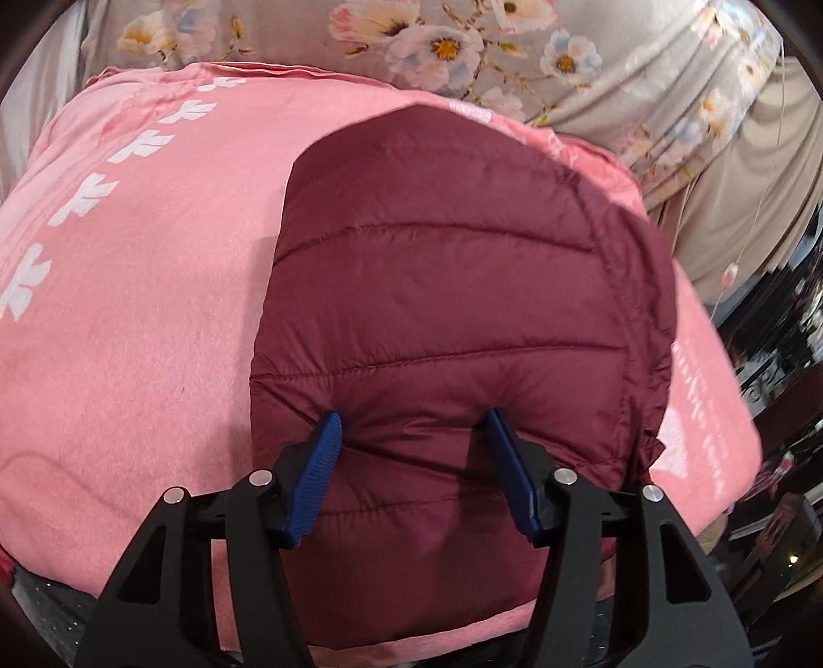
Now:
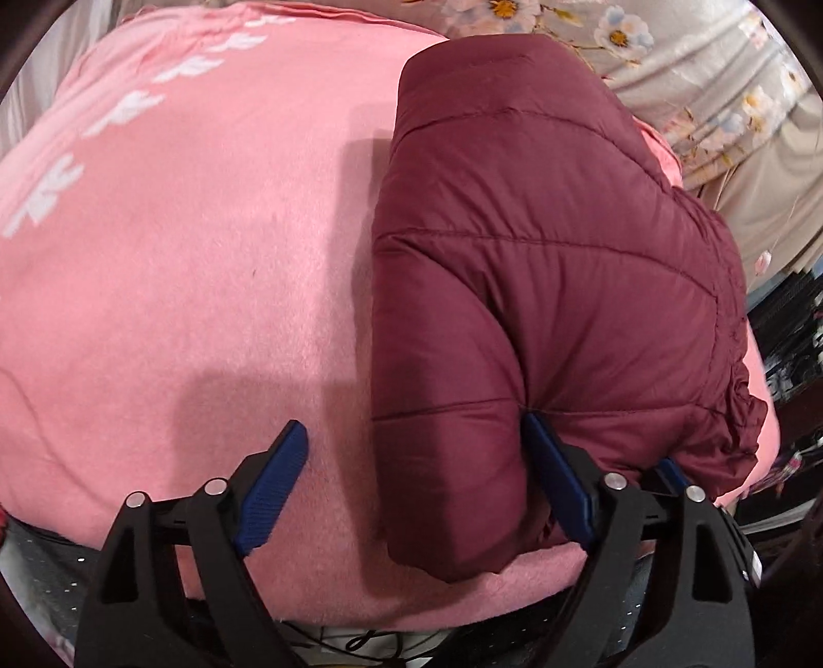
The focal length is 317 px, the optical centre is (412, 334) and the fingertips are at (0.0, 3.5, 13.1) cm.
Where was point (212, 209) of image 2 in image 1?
[151, 326]
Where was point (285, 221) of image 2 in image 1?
[206, 338]
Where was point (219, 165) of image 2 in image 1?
[158, 275]
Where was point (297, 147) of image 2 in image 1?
[220, 253]
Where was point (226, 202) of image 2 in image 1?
[161, 319]
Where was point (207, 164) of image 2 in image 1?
[148, 273]
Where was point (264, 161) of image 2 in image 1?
[192, 272]
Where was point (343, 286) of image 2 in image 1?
[248, 403]
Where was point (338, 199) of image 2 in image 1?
[249, 312]
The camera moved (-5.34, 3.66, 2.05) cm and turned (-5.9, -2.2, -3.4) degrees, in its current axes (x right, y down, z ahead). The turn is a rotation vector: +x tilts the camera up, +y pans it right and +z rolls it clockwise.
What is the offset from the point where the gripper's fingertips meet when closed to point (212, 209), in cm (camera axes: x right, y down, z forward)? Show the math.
In image 1: (151, 326)
Lens distortion: too large to triangulate
Estimated depth ≈ 13.6 cm
Right of the camera ≈ -10.8 cm
Down from the camera ≈ -6.8 cm
Offset = (right, down, depth) − fingertips = (-10.8, -6.8, 13.6) − (0.0, 3.5, 13.1) = (-10.8, -10.3, 0.5) cm
If I closed now, would that point be between the fingertips? no
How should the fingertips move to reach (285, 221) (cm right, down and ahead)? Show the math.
In image 1: (206, 338)
Lens distortion: too large to triangulate
Estimated depth ≈ 14.5 cm
Right of the camera ≈ -6.5 cm
Down from the camera ≈ -5.8 cm
Offset = (right, down, depth) − fingertips = (-6.5, -5.8, 14.5) − (0.0, 3.5, 13.1) = (-6.5, -9.3, 1.4) cm
If I closed now, would that point be between the fingertips? no
